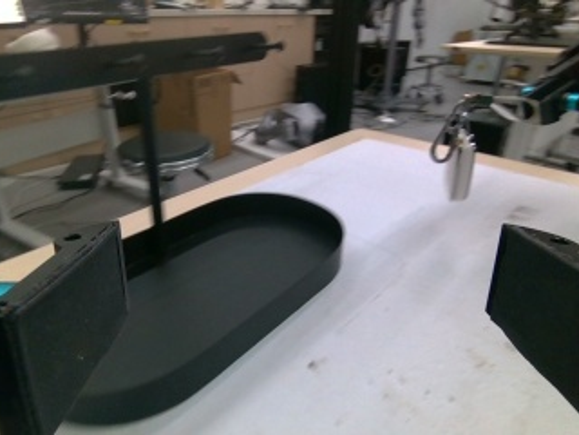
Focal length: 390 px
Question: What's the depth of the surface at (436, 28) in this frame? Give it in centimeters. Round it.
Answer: 418

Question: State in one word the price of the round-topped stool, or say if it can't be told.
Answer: Unknown

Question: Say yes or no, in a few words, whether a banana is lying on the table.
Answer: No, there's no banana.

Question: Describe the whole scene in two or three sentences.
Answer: A black tray with rounded ends and an upright post sits on a white-covered table, between two dark gripper fingers at the edges of the view. A small silvery object with a ring hangs from a dark arm over the far side of the table. Behind it is a cluttered workspace with cabinets, a cardboard box, a stool and other equipment.

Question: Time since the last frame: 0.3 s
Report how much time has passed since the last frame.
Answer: 0.3 s have passed since the last frame.

